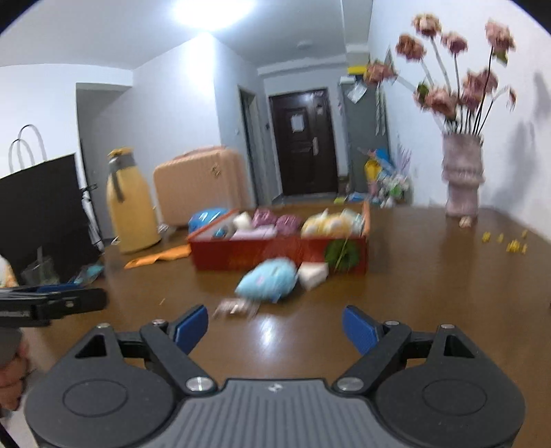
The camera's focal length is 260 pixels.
Give the depth of the spot at (310, 185) relative to the camera. Give it in feet. A rough figure will do. Return JSON. -> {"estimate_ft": 16}
Does the spot at (476, 230) or the spot at (227, 82) sit farther from the camera? Return JSON. -> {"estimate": "spot at (227, 82)"}
what depth is the spot at (284, 48) at
Give it in feet. A rough figure will do. Return JSON. -> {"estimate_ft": 10}
Which is farther out, the spot at (378, 140) or the spot at (303, 248)? Return JSON. -> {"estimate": "spot at (378, 140)"}
Need depth of the spot at (149, 60) from the camera. Give it in feet. A rough figure will do. Return JSON. -> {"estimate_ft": 8}
